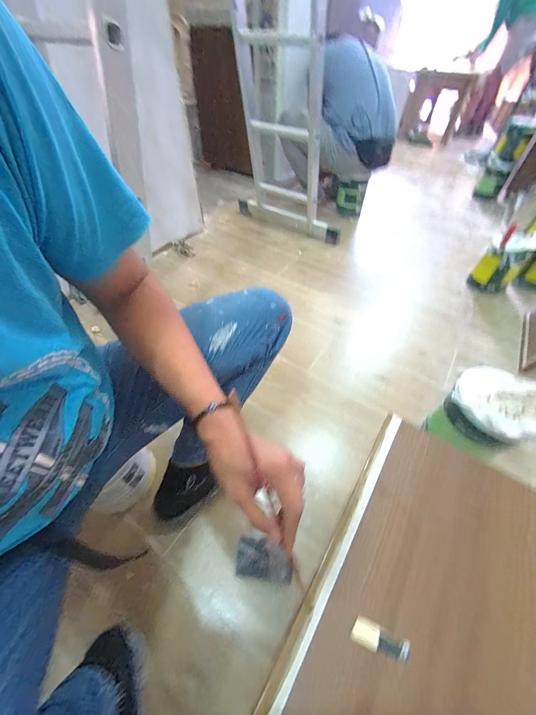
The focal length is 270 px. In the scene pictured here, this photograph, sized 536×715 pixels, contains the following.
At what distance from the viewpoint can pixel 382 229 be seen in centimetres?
181.4

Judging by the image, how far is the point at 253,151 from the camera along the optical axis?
1368 millimetres

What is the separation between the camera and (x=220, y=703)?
45.5 cm

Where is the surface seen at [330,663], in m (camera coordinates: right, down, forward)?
(0.080, 0.389, 0.343)

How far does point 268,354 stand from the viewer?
19.27 inches

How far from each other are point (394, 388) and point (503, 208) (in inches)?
75.89

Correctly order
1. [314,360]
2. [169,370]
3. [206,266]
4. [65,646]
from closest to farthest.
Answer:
[169,370]
[65,646]
[314,360]
[206,266]

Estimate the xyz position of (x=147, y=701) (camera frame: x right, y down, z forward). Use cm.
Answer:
(-19.8, 56.5, 44.5)

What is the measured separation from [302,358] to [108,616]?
774mm

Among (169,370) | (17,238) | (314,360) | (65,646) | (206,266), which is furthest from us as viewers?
(206,266)

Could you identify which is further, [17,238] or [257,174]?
[257,174]

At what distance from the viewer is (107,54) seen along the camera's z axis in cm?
50.3

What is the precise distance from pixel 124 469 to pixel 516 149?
2634mm

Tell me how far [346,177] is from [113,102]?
139.6cm

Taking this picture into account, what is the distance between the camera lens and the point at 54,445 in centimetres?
26.4

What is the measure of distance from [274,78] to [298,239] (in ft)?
2.916

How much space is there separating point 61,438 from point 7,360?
0.362 feet

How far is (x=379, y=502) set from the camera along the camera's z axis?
1.557ft

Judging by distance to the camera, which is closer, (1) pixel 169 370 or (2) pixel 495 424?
(1) pixel 169 370

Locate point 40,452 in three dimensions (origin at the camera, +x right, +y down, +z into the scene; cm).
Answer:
(-21.1, 8.8, 25.2)

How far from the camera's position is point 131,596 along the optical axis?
530 millimetres

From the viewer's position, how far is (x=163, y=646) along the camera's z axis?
19.12 inches

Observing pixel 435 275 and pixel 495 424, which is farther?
pixel 435 275
